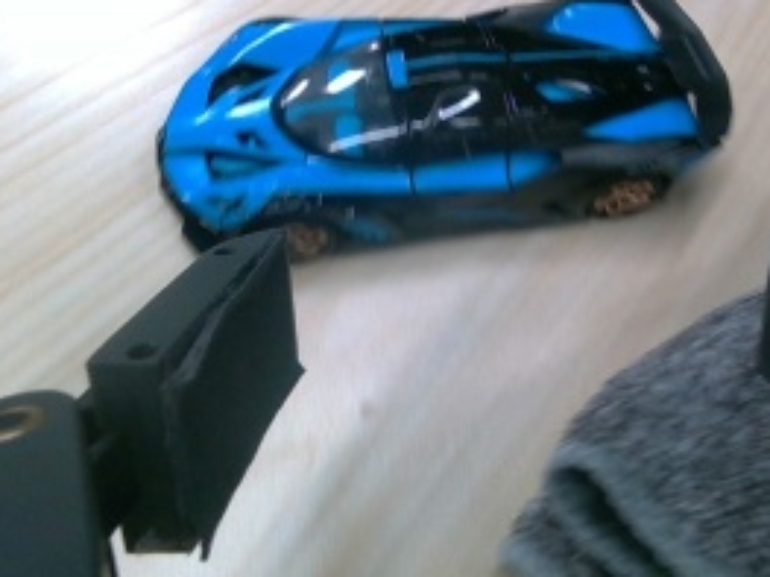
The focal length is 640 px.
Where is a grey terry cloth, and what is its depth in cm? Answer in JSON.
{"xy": [695, 487], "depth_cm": 10.3}
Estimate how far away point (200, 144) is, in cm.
16.1
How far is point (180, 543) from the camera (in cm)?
6.8
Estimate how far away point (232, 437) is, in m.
0.079
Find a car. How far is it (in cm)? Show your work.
Location: (364, 130)
Endpoints: (158, 154), (724, 80)
Apparent span = √((724 - 158)² + (154 - 80)²) = 571 px
Real span ≈ 15.1 cm
Depth = focal length · real span / apparent span = 640 · 15.1 / 571 = 16.9 cm
